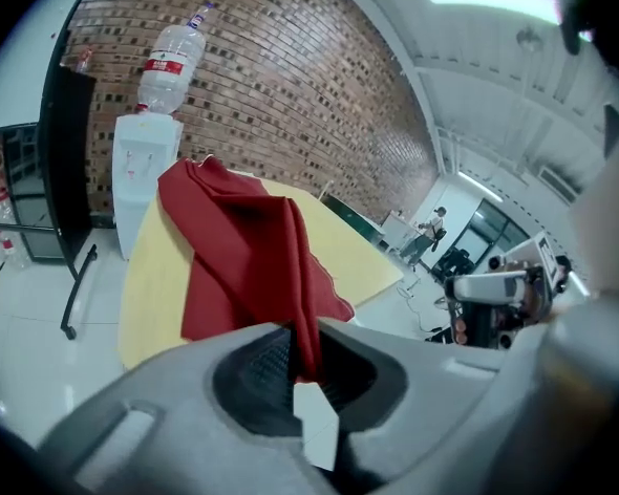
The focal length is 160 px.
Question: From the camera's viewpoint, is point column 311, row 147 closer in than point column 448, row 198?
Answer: yes

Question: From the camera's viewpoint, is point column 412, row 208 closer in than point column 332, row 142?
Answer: no

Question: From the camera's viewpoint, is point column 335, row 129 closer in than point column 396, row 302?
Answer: yes

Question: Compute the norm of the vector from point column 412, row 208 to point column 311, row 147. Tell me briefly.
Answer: Around 378 cm.

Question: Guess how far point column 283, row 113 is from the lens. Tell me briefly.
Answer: Maybe 98 cm.

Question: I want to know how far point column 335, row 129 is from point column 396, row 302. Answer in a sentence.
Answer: That's roughly 209 cm.

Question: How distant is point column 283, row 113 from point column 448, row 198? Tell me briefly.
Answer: About 475 cm apart.

